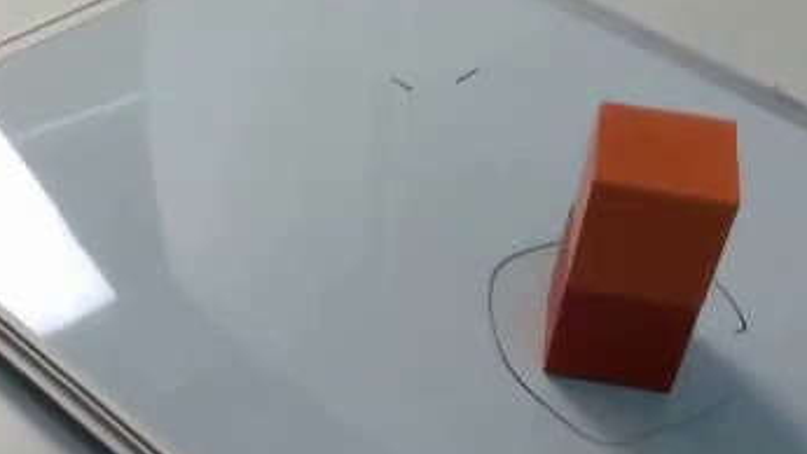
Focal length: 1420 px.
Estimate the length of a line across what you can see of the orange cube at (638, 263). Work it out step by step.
Physical size ≈ 10.6 cm
Opposite edges: (605, 381), (681, 113)
Size in pixels = √((681 − 605)² + (381 − 113)²) = 279 px
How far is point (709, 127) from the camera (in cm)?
51.0
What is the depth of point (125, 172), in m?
0.647
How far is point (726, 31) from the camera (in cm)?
76.9
